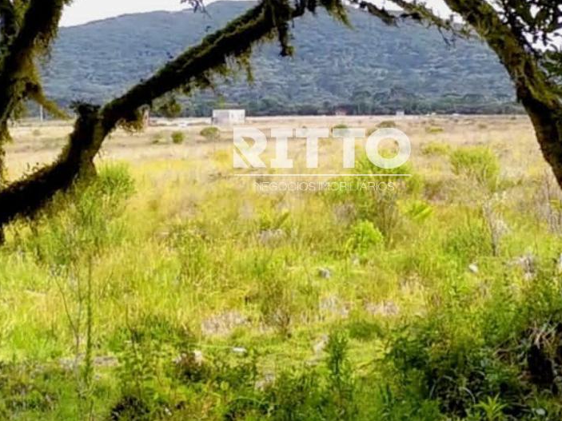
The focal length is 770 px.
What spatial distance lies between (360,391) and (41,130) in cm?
2297

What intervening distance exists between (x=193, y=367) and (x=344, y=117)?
22.1 m

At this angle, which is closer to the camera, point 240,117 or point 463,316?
point 463,316

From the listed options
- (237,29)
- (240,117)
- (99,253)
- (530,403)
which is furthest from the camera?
(240,117)

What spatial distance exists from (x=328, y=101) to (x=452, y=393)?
86.3ft

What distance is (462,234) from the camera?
10380 millimetres

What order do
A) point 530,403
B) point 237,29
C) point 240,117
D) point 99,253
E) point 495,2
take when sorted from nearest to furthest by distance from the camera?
point 495,2
point 237,29
point 530,403
point 99,253
point 240,117

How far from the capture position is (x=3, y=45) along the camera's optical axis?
3.50 m

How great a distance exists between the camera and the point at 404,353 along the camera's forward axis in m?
5.82

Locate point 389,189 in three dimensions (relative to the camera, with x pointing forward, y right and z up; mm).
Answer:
(13018, 1852, 359)

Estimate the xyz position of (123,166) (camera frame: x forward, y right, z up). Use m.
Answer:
(13.65, -2.74, 0.78)

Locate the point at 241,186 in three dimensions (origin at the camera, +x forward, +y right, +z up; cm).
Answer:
(1692, -86, 54)

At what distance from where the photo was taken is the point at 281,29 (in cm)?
317

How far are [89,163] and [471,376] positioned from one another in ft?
11.2

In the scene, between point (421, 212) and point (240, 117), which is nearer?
point (421, 212)

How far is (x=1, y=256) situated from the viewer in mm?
9914

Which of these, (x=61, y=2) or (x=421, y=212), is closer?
(x=61, y=2)

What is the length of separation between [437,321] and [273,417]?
1.67 metres

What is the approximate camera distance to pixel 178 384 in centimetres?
548

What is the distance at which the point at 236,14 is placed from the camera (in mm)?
3739

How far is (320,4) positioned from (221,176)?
15.4m

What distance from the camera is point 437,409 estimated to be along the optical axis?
5184 millimetres

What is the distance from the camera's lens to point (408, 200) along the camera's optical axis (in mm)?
13797
